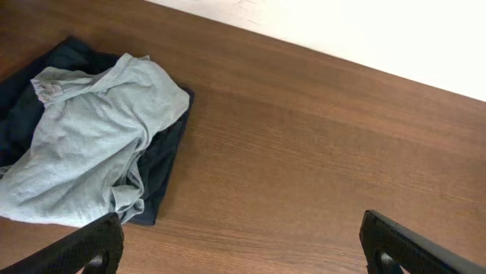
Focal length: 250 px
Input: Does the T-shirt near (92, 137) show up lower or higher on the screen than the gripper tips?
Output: Higher
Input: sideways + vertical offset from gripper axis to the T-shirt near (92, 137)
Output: 20.0 centimeters to the left, 7.0 centimeters down
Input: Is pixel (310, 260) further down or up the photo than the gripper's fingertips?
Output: Down
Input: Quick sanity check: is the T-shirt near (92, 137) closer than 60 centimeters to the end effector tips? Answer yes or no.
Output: Yes
